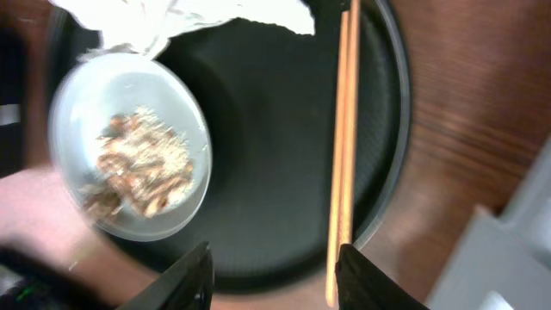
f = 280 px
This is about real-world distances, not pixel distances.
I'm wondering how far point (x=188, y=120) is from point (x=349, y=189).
6.4 in

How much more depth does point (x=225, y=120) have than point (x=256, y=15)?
1.6 in

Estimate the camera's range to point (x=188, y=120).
10.6 in

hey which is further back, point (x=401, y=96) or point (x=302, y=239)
Point (x=302, y=239)

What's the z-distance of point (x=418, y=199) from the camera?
9.2 in

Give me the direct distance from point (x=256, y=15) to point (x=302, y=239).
7.9 in

